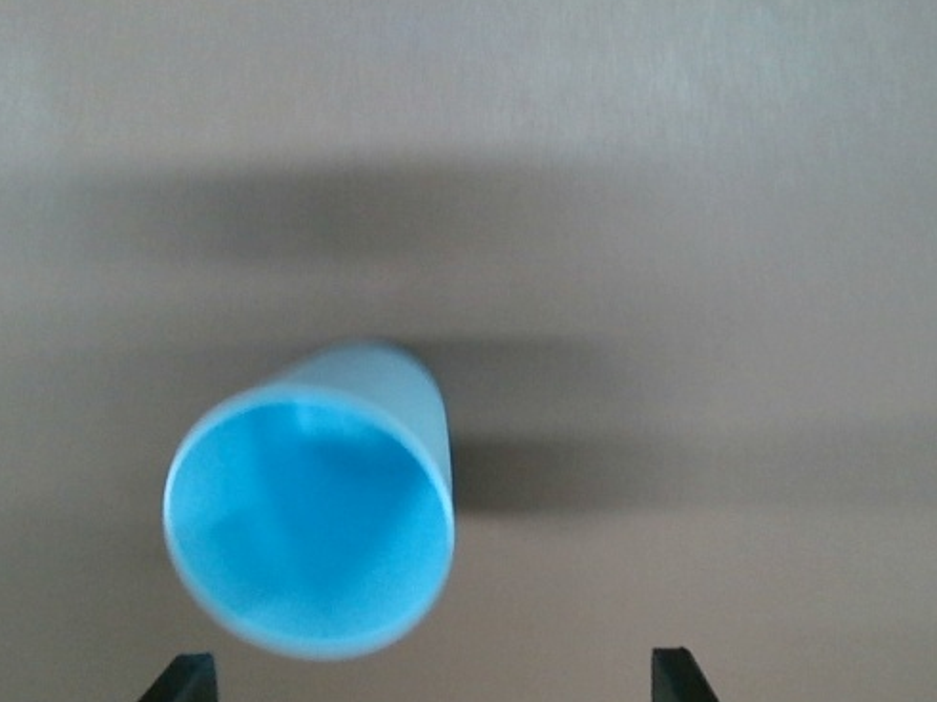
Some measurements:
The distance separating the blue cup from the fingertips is 10.8 cm.
